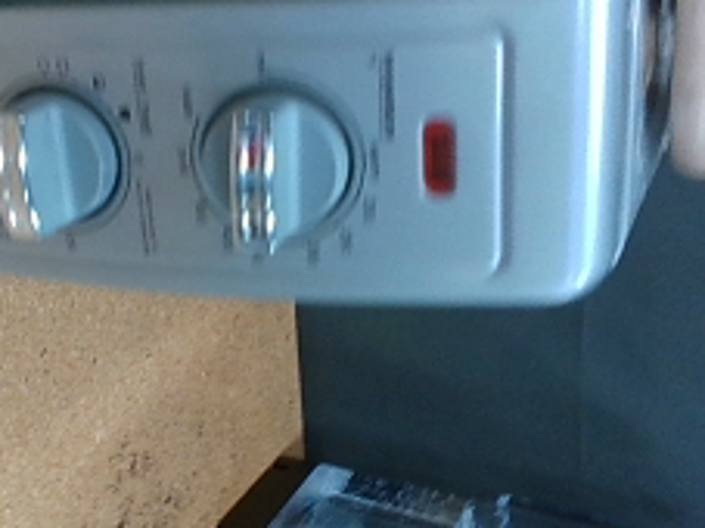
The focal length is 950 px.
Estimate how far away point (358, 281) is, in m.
0.236
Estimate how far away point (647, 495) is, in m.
0.595
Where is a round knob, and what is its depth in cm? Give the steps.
Position in the image: (54, 147)
Edge pixels: (55, 91), (55, 231)
Size in the image = 231 - 91 = 140 px
Real size ≈ 3.6 cm
Distance from the camera = focal length * real size / size in the image = 950 * 3.6 / 140 = 24.4 cm
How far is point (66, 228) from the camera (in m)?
0.260
